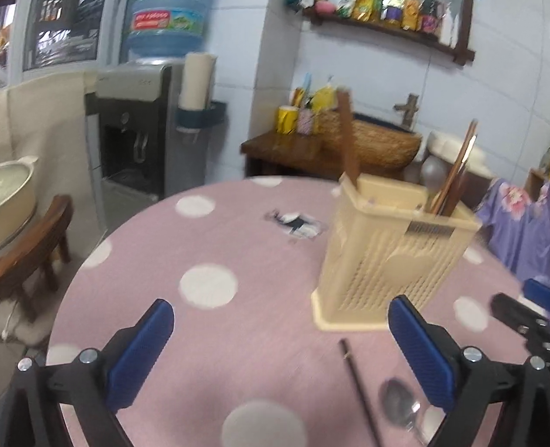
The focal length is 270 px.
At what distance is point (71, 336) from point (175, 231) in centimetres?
22.7

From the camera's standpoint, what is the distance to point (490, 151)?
36.74 inches

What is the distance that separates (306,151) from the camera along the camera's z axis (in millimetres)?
879

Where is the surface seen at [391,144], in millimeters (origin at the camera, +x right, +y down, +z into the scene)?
(356, -243, 736)

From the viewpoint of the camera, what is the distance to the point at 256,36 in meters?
0.728

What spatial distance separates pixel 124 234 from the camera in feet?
1.198

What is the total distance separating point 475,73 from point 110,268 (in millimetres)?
1422

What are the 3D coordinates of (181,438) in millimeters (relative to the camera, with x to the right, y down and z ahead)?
(-77, 174, 154)

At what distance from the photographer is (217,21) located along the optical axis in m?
0.733

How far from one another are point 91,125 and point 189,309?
0.854 meters

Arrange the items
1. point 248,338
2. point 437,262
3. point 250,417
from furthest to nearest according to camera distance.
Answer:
point 248,338, point 437,262, point 250,417

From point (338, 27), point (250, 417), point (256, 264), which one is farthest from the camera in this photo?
point (338, 27)

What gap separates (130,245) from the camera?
347mm

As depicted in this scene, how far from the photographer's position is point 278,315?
0.290m

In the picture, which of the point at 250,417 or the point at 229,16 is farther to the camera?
the point at 229,16

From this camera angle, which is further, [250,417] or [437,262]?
[437,262]

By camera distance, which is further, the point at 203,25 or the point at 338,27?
the point at 338,27

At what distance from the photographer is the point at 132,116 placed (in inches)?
27.16

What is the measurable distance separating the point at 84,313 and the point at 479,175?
91.9 cm

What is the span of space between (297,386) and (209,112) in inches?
29.06

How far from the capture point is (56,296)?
1.159 feet

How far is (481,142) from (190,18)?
129.6 cm

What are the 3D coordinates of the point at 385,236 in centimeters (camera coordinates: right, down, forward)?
(9.2, 1.1, 20.9)
